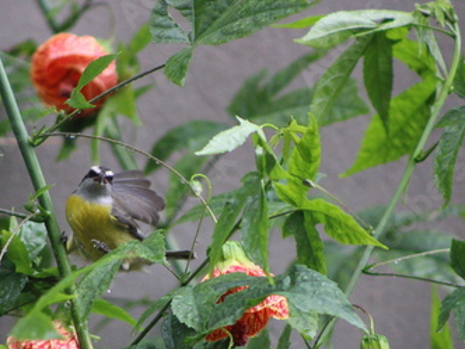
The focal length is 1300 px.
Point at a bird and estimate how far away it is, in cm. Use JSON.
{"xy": [114, 215], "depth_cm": 78.5}
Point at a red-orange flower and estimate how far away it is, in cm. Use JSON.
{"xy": [252, 313], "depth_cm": 59.8}
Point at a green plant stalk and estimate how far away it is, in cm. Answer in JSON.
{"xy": [369, 248], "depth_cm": 67.6}
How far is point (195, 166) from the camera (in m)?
0.908
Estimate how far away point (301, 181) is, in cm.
60.9
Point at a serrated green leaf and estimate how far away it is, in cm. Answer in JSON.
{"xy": [352, 25], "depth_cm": 68.1}
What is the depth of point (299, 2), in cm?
60.3
